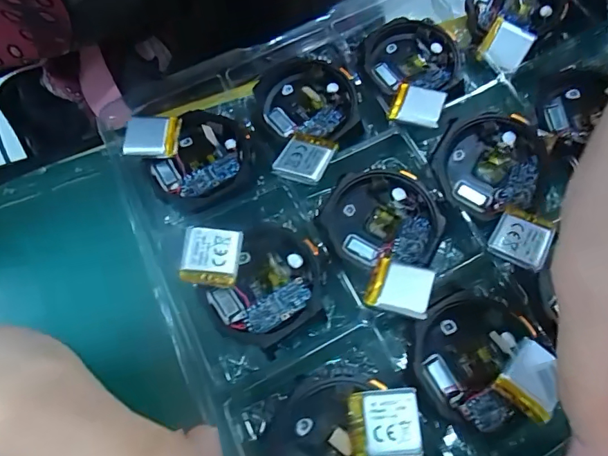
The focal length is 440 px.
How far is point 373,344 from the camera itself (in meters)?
0.162

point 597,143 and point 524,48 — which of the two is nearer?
point 597,143

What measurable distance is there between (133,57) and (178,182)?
185mm

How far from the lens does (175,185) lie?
0.206 meters

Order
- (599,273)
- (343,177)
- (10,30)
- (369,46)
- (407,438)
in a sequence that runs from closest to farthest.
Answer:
(599,273) → (407,438) → (343,177) → (369,46) → (10,30)

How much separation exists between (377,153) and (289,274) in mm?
76

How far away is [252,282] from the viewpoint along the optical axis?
0.615ft

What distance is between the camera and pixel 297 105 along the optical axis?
0.729 feet

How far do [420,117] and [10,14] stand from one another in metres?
0.220

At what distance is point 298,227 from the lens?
0.629ft

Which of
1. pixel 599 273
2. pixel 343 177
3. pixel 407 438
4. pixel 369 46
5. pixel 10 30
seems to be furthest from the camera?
pixel 10 30

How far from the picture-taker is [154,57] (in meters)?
0.342

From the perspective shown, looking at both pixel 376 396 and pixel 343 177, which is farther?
pixel 343 177

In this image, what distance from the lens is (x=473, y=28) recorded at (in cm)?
22.3

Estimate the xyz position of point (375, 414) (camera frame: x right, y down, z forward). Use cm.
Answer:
(2.4, 6.3, 14.7)

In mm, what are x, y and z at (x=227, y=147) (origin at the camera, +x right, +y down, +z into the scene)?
(-35, -38, 214)

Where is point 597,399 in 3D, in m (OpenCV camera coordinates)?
(0.069, 0.041, 0.097)

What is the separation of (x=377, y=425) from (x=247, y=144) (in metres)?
0.133

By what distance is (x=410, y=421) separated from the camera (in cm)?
14.4

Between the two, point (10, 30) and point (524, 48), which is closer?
point (524, 48)

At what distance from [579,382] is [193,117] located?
19.0 cm

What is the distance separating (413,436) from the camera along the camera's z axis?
0.142 meters

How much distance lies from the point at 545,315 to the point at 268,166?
13.4 cm
